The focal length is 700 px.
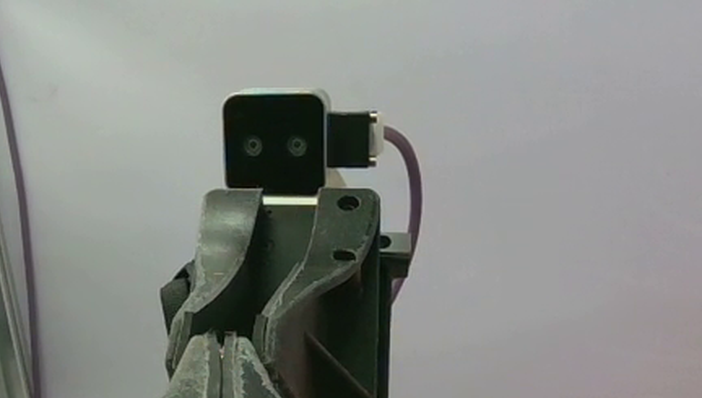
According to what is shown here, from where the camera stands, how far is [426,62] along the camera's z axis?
69.7 centimetres

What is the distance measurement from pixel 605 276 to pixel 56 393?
53.6cm

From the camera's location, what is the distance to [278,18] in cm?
69.4

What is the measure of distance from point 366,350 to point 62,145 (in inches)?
21.31

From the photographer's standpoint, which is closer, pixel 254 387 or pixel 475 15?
pixel 254 387

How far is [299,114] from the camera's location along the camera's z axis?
282 mm

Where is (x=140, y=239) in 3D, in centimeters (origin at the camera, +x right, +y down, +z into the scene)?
(-20.7, 3.9, 66.5)

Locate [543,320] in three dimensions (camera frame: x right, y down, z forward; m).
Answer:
(0.175, 0.115, 0.680)

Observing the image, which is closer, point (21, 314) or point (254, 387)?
point (254, 387)

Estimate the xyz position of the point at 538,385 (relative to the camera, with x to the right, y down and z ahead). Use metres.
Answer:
(0.171, 0.175, 0.674)

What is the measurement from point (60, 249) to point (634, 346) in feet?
1.809

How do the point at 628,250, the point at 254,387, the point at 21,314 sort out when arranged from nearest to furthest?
1. the point at 254,387
2. the point at 21,314
3. the point at 628,250

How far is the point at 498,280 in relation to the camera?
68.2cm

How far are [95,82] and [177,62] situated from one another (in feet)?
0.281

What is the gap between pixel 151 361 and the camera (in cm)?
65.3

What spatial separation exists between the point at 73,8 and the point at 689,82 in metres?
0.585

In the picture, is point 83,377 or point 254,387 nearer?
point 254,387

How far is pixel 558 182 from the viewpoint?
27.28 inches

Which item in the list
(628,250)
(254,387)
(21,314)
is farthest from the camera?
(628,250)

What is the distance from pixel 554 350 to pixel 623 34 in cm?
29.6

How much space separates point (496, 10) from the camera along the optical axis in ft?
2.310

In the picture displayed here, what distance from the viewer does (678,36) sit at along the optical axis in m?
0.709

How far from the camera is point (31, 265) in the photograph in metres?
0.657
